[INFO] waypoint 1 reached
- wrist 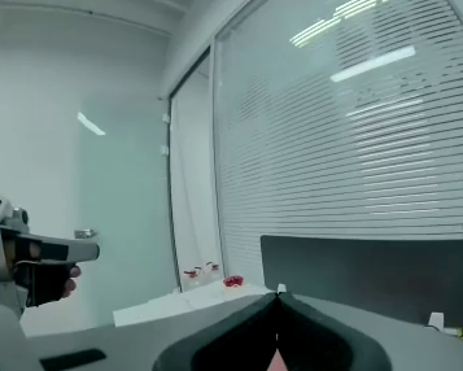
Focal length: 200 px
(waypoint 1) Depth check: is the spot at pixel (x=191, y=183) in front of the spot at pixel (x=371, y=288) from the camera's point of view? Nope
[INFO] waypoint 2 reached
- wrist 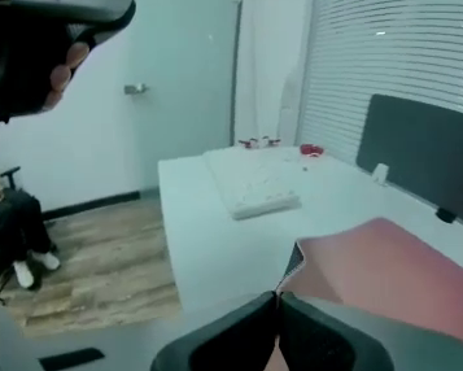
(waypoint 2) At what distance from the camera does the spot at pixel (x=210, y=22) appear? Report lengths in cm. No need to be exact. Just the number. 128
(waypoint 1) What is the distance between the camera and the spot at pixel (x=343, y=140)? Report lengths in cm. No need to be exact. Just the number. 54
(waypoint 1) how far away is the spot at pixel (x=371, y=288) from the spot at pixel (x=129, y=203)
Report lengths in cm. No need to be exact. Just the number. 183
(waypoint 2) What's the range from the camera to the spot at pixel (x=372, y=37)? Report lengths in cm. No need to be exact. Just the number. 43
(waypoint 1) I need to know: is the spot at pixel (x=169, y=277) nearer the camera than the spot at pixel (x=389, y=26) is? Nope
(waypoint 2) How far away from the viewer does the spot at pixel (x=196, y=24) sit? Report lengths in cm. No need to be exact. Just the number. 127
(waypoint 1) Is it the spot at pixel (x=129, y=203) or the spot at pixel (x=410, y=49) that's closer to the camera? spot at pixel (x=410, y=49)
